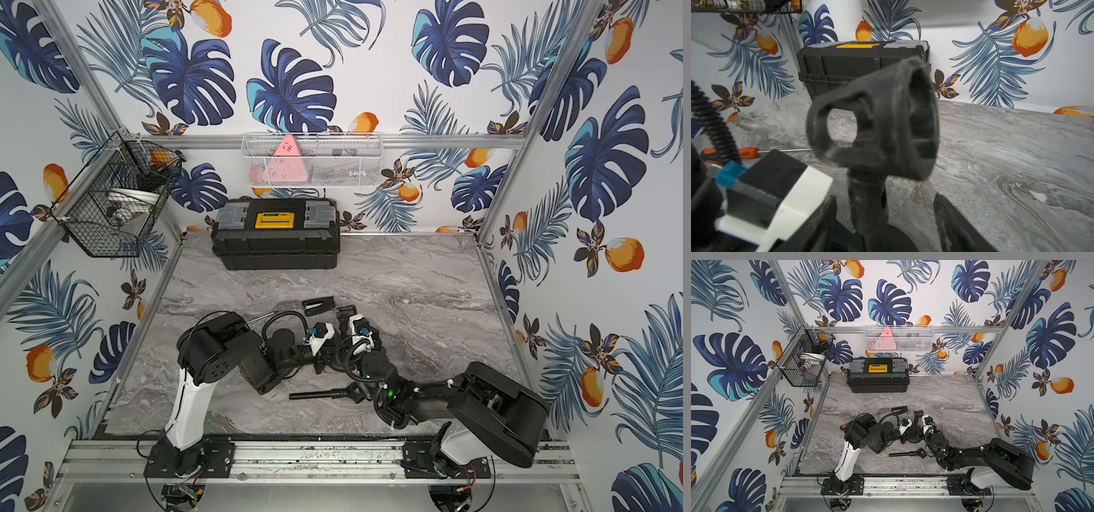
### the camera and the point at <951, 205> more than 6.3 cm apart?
Yes

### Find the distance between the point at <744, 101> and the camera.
That's 56.3 cm.

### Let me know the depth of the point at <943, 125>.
Looks like 40.6 cm.

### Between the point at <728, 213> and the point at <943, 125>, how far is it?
Close to 41.6 cm.

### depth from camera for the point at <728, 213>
I'd estimate 8.3 cm.

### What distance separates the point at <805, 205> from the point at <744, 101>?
My estimate is 71.9 cm.

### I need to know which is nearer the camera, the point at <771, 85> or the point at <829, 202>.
It's the point at <829, 202>.

